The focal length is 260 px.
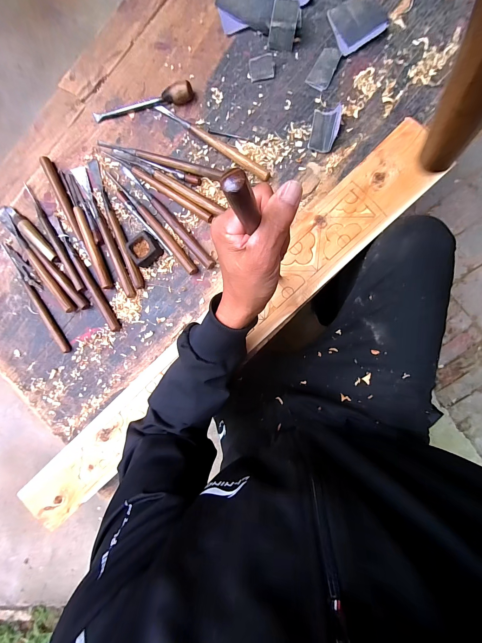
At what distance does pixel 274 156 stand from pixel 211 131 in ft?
0.39

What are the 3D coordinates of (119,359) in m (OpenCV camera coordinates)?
(-0.231, 0.072, 0.500)

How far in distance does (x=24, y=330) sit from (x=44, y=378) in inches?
4.19

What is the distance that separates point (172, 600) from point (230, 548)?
4.7cm

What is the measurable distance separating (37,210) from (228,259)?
0.50m

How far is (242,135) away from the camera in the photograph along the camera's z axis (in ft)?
1.47

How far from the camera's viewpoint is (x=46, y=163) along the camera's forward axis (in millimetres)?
495

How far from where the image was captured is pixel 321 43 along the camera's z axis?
428 millimetres

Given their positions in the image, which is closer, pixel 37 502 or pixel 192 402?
pixel 192 402

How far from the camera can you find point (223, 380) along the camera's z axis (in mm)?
324

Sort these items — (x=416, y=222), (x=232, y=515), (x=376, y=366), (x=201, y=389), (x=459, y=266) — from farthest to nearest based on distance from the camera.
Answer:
(x=459, y=266) > (x=376, y=366) > (x=416, y=222) > (x=201, y=389) > (x=232, y=515)

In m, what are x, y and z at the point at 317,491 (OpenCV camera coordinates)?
(0.067, 0.151, 0.233)

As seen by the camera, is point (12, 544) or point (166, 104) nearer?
point (166, 104)

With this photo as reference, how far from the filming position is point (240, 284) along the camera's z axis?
24.5 cm

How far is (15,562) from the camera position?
1096 mm

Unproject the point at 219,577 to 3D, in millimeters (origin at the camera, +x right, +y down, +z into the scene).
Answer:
(-15, 180, 186)

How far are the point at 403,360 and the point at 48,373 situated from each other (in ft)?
2.13

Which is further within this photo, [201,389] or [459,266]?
[459,266]

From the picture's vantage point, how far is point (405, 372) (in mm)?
411

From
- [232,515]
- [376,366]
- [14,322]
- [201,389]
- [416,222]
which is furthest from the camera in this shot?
[14,322]

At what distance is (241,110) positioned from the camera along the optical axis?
449mm

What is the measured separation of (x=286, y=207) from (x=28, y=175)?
56.9 centimetres

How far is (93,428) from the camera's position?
1.574ft
